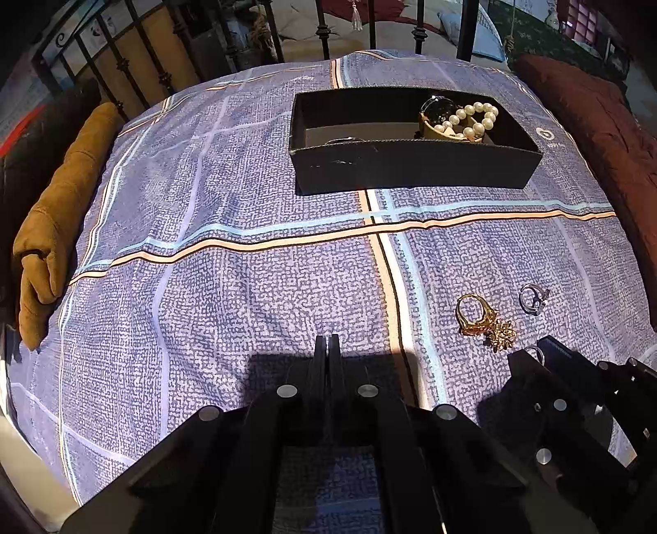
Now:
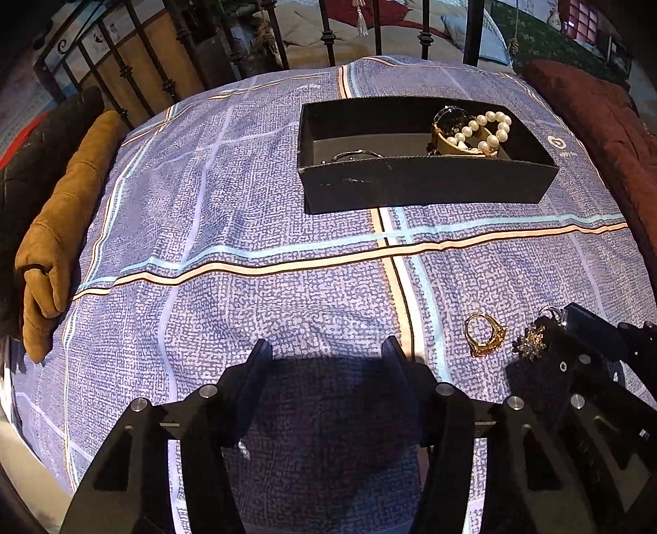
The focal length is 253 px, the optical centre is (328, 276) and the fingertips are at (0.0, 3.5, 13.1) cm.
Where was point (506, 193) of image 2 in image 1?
[490, 176]
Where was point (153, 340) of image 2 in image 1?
[148, 315]
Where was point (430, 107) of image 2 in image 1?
[419, 98]
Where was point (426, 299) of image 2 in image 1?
[410, 272]
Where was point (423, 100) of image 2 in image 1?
[413, 91]
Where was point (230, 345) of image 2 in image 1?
[219, 318]
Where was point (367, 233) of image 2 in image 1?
[354, 213]
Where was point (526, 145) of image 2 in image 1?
[512, 134]
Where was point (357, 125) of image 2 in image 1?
[348, 114]
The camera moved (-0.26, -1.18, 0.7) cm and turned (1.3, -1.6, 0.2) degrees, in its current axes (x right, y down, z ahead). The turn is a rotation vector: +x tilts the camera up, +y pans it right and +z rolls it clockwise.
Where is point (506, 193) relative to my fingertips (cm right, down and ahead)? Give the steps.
Same point in image 1: (490, 176)
Lens distortion: too large to triangulate
Depth by eye ≈ 14.7 cm
Right of the camera ≈ 13.4 cm
Down from the camera ≈ -6.3 cm
From the fingertips = (right, down, depth) - fingertips = (13.4, -6.3, 14.7) - (0.0, 3.5, 13.1) = (13.4, -9.8, 1.6) cm
Between the fingers? no
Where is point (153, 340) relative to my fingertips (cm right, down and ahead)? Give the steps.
Same point in image 1: (148, 315)
Lens distortion: too large to triangulate
Depth by eye ≈ 13.2 cm
Right of the camera ≈ -11.4 cm
Down from the camera ≈ 4.2 cm
From the fingertips = (right, down, depth) - fingertips = (-11.4, 4.2, 13.2) - (0.0, 3.5, 13.1) = (-11.4, 0.7, 0.1) cm
Between the fingers? no
